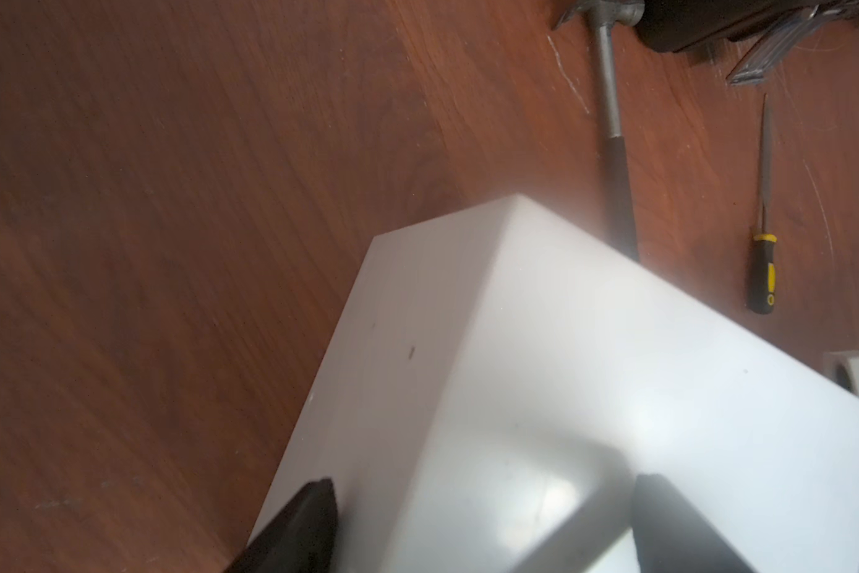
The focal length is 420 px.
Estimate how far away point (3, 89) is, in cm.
15.2
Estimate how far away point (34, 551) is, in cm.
15.6
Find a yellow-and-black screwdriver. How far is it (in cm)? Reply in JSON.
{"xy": [762, 269], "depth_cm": 33.4}
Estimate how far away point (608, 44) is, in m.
0.264
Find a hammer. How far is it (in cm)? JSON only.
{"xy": [609, 11], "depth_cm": 25.8}
